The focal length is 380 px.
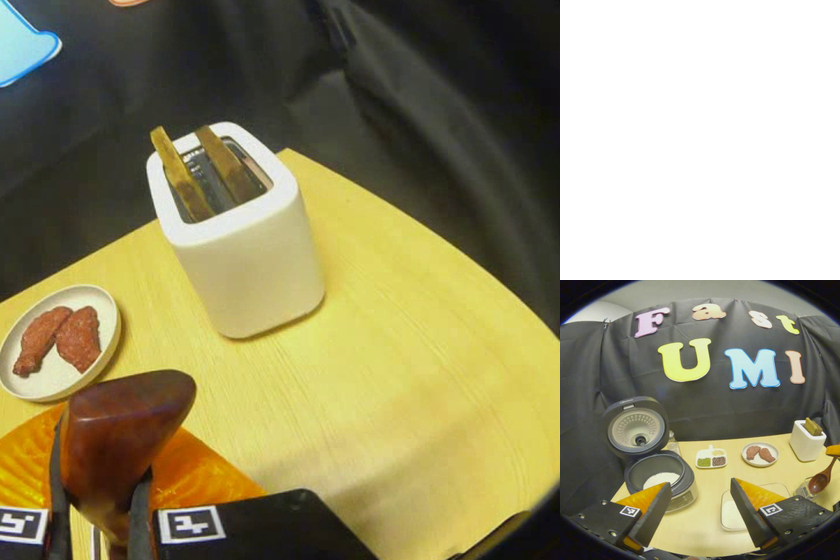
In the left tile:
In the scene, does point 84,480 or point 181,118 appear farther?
point 181,118

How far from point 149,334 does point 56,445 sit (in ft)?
1.140

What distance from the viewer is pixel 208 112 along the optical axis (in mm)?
647

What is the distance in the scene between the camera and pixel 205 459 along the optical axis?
103 millimetres

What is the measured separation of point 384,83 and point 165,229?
2.055ft

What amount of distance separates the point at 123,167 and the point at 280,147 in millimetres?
356

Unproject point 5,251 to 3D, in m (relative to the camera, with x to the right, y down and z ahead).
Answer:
(-0.498, -0.057, 0.542)

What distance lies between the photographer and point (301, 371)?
34.6 cm

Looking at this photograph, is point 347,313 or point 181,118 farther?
point 181,118

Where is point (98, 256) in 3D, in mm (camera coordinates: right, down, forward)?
(-306, -44, 573)

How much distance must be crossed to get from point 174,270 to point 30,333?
0.775ft

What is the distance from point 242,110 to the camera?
0.688 m

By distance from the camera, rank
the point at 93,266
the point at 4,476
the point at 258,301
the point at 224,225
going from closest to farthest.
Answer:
the point at 4,476, the point at 224,225, the point at 258,301, the point at 93,266

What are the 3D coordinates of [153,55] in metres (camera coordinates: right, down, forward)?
(-0.177, -0.456, 0.527)

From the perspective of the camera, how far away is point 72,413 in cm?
6.9

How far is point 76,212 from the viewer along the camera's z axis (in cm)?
58.5

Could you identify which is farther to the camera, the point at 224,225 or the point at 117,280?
the point at 117,280

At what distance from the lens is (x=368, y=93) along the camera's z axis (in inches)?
27.26

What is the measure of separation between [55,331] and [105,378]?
0.127 m

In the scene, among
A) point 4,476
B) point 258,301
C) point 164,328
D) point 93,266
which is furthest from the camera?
point 93,266

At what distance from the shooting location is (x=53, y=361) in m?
0.410

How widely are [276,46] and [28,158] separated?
1.844 feet

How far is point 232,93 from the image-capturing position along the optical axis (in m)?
0.656
